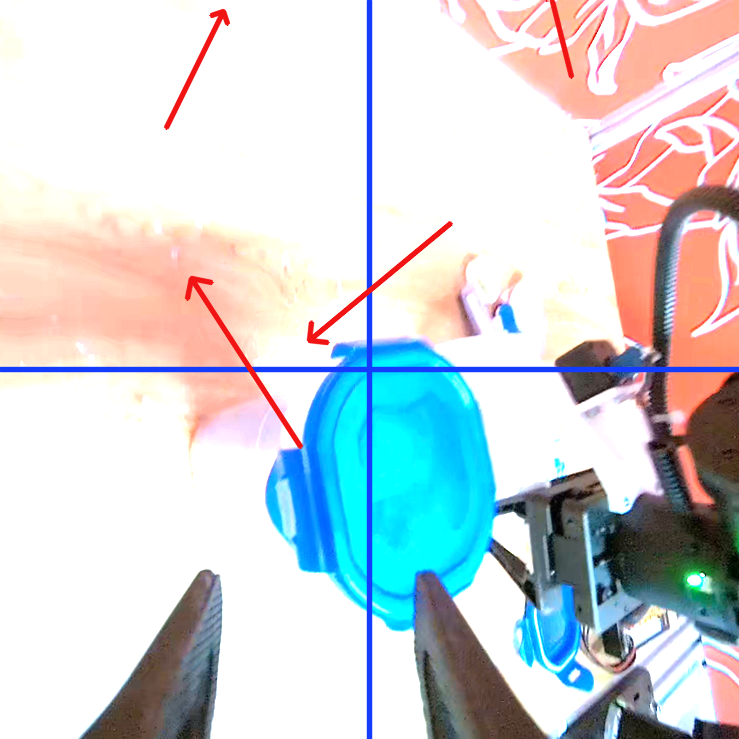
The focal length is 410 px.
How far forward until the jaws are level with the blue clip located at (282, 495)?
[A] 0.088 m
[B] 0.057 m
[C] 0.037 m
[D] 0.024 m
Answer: C
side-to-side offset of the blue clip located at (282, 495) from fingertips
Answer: left: 0.013 m
